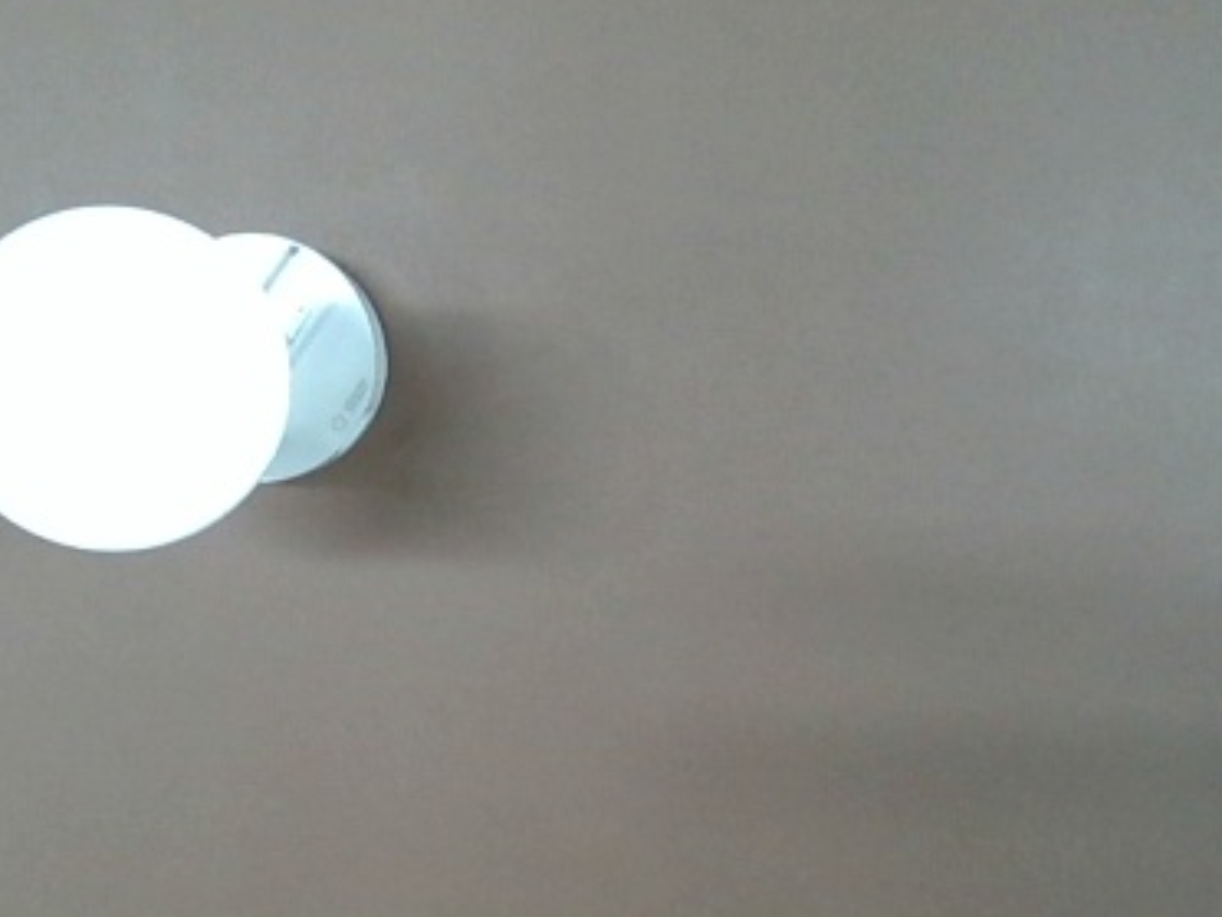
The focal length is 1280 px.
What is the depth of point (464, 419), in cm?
63.9
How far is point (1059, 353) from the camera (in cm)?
62.4
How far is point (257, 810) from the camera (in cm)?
67.4
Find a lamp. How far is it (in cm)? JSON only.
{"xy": [139, 373], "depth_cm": 41.7}
